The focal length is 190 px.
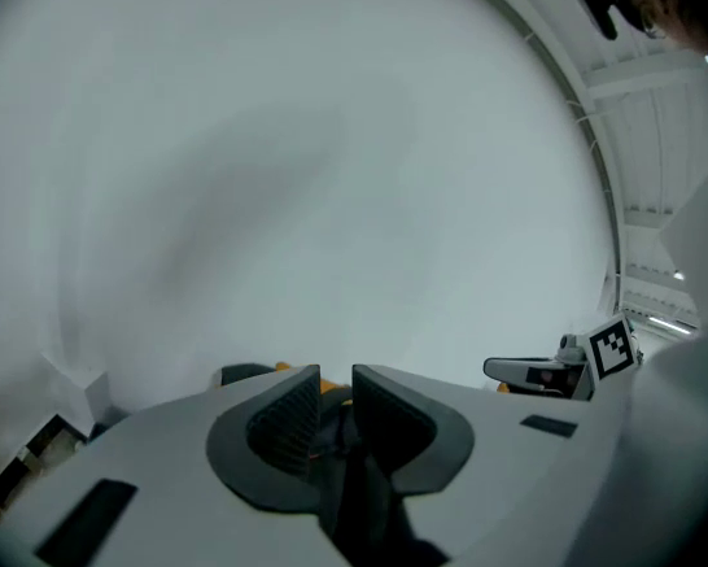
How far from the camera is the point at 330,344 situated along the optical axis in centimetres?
47.2

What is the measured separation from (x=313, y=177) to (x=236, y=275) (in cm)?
25.9

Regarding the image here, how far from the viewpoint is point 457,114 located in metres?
0.423

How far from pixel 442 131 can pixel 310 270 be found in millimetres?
511

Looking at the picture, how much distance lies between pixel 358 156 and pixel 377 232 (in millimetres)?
178

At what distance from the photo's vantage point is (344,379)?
20.24 inches

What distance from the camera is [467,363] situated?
677mm

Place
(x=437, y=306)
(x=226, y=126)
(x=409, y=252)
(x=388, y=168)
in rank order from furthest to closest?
1. (x=437, y=306)
2. (x=409, y=252)
3. (x=388, y=168)
4. (x=226, y=126)

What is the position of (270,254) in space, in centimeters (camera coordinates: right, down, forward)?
(-17.1, -5.7, 37.6)

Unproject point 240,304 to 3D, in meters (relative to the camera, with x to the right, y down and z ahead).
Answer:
(-0.242, 0.047, 0.381)

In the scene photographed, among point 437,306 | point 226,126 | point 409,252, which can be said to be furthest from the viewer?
point 437,306

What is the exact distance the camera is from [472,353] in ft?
2.206

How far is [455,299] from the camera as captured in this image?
0.572 meters

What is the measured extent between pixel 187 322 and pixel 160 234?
0.657 feet

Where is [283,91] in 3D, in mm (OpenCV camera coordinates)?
(-142, -400, 285)

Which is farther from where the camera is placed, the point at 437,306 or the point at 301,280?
the point at 437,306

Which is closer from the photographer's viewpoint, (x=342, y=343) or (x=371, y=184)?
(x=371, y=184)

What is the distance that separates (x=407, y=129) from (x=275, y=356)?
641 mm

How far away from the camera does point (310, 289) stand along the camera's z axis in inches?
16.65

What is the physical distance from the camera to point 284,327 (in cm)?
42.5

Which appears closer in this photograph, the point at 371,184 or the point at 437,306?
the point at 371,184

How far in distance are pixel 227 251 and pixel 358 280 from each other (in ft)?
0.957

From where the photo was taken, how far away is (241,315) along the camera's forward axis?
38.8cm
